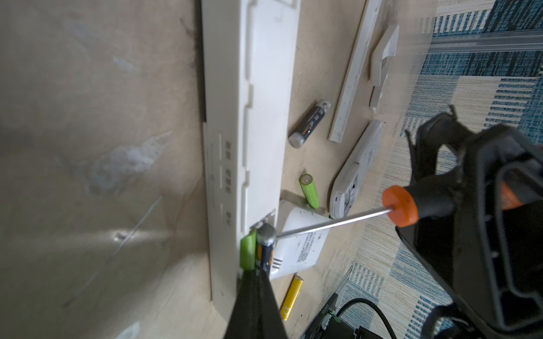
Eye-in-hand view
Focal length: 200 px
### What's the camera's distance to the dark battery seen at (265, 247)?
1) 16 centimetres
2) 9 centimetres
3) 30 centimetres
2

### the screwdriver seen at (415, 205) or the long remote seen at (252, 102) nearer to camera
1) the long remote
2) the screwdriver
1

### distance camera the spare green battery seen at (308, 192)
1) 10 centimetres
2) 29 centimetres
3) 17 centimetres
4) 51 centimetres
3

